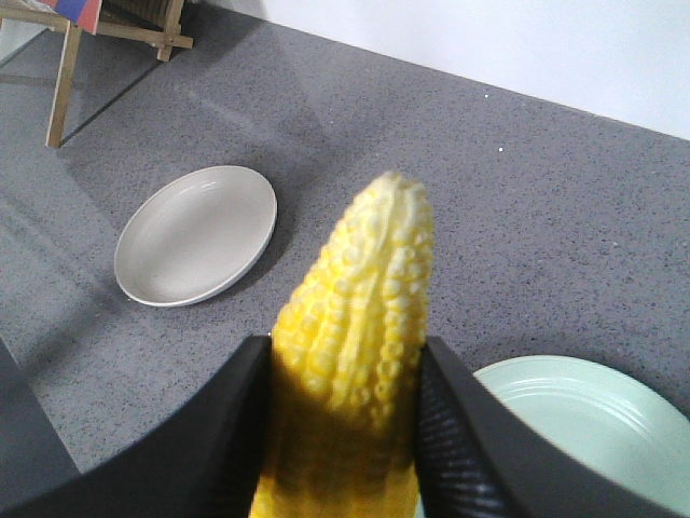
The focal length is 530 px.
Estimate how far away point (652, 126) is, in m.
0.53
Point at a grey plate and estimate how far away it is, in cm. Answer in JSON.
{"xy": [195, 231], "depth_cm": 61.4}
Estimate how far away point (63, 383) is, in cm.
54.8
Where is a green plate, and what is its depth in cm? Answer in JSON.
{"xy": [582, 422], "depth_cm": 37.2}
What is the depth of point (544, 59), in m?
0.56
